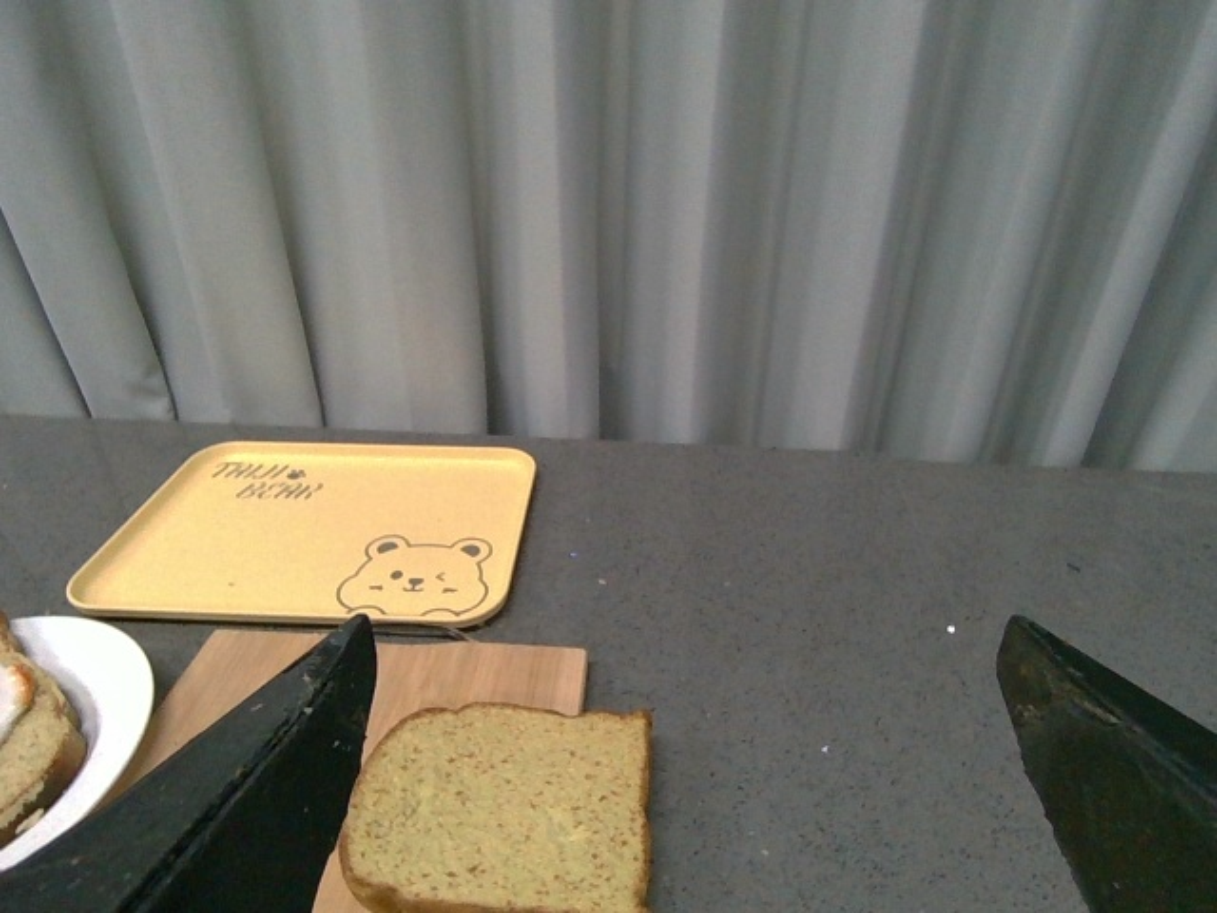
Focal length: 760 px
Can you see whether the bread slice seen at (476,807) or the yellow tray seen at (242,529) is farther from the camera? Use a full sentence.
Given the bread slice seen at (476,807) and the yellow tray seen at (242,529), the farther one from the lens is the yellow tray.
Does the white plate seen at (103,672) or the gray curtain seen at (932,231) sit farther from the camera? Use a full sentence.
In this photo, of the white plate seen at (103,672) and the gray curtain seen at (932,231), the more distant one is the gray curtain.
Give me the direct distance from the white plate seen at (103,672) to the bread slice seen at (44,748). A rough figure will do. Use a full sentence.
The direct distance between the white plate seen at (103,672) and the bread slice seen at (44,748) works out to 58 millimetres.
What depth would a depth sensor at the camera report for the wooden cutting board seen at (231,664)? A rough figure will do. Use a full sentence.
Measured from the camera, the wooden cutting board seen at (231,664) is 458 millimetres away.
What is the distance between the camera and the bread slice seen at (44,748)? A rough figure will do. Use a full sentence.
The estimated depth of the bread slice seen at (44,748) from the camera is 384 millimetres.
